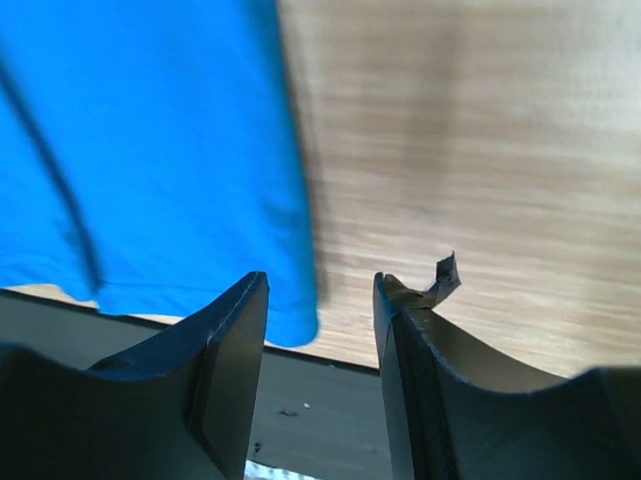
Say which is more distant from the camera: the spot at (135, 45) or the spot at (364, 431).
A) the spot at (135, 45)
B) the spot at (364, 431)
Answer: B) the spot at (364, 431)
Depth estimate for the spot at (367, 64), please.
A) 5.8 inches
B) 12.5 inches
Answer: A) 5.8 inches
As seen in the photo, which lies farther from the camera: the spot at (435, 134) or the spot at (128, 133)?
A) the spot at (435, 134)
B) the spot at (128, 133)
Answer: B) the spot at (128, 133)
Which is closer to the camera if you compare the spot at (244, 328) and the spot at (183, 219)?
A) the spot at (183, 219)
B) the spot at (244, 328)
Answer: B) the spot at (244, 328)
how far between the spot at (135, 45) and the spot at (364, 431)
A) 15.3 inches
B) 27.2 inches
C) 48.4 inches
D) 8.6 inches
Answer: D) 8.6 inches
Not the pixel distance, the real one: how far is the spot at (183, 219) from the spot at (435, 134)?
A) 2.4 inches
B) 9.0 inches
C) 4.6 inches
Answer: C) 4.6 inches
